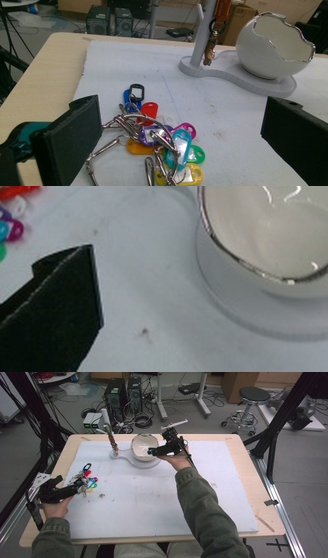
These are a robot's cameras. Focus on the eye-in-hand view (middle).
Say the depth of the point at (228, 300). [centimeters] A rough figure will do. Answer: ~26 cm.
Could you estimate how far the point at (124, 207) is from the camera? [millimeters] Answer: ~357 mm.
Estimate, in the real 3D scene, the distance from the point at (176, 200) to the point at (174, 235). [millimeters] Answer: ~41 mm.
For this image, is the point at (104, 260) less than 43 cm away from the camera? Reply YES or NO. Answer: YES.
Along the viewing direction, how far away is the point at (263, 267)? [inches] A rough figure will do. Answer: ~10 in.
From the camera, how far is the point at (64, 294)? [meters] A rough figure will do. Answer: ~0.08 m.
